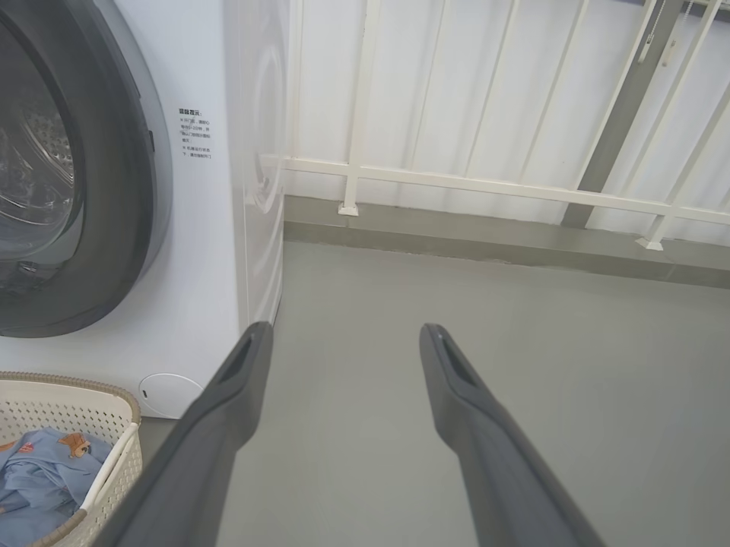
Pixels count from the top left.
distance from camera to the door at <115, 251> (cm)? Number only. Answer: 35.6
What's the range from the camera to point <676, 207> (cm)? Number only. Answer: 120.1
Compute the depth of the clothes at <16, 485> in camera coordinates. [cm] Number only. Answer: 36.1
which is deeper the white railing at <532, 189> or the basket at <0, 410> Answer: white railing
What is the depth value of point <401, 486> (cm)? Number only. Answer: 54.6
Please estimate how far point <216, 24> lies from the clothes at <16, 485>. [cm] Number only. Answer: 50.4
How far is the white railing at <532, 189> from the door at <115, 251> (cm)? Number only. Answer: 116.5
